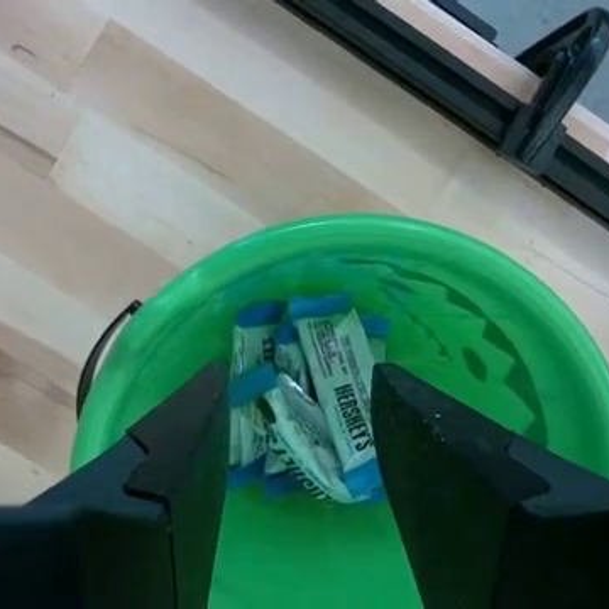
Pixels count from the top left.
Measured sideways from the fingers, the position of the green bucket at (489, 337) is 3 inches right.
Along the gripper's pointing direction, the green bucket lies ahead of the fingertips by 3 inches.
